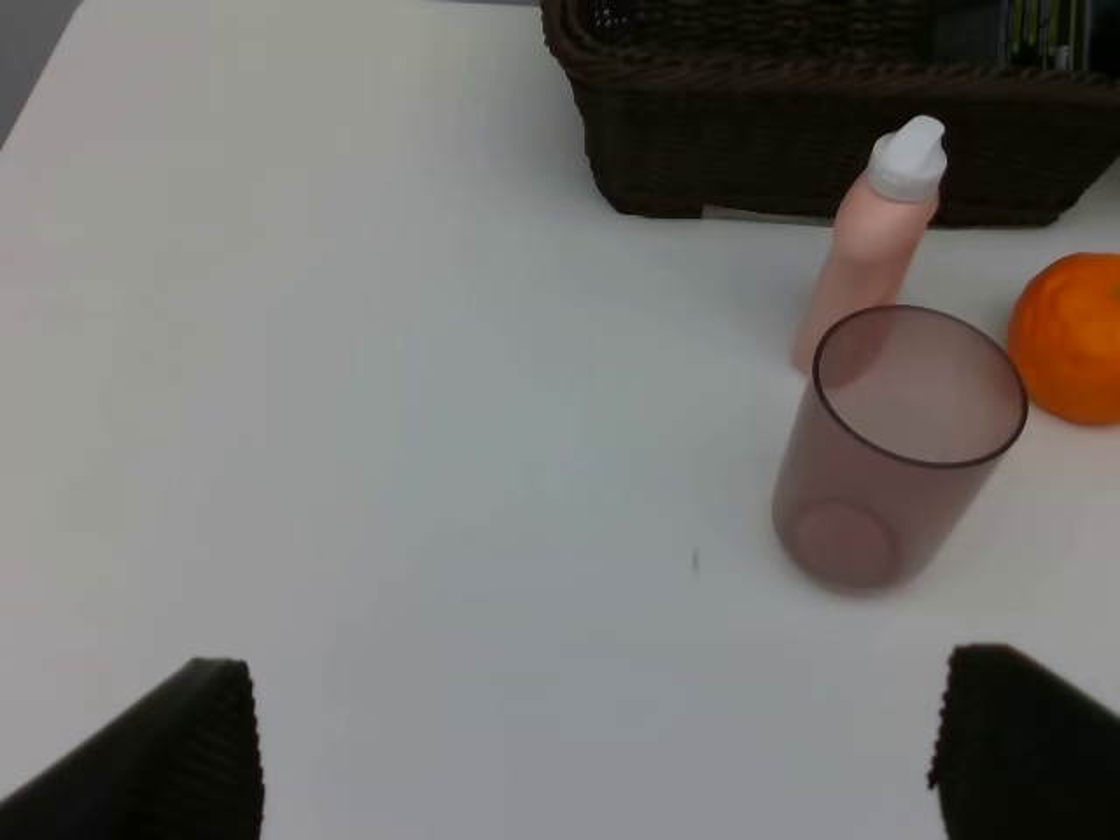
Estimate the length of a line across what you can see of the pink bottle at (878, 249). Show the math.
Real size ≈ 3.4 cm
Opposite edges: (833, 229), (911, 264)
Size in the image = √((911 − 833)² + (264 − 229)²) = 85 px
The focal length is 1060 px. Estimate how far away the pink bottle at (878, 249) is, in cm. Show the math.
Depth = focal length × real size / size in the image = 1060 × 3.4 / 85 = 42.4 cm
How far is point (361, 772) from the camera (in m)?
0.362
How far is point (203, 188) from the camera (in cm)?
52.2
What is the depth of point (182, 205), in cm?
51.4
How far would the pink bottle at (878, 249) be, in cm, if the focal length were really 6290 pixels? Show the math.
Depth = focal length × real size / size in the image = 6290 × 3.4 / 85 = 251.6 cm
